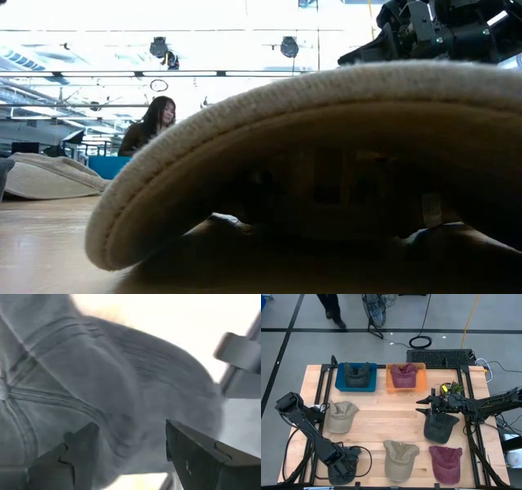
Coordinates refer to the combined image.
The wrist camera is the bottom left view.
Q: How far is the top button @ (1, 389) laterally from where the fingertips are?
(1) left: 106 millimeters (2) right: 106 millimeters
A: (1) left: 106 millimeters
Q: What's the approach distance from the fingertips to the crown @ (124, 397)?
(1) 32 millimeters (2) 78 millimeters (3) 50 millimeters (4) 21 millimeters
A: (3) 50 millimeters
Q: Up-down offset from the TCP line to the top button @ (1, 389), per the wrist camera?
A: Up: 9 millimeters
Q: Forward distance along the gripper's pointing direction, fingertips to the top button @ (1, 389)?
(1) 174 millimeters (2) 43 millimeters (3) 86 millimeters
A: (2) 43 millimeters
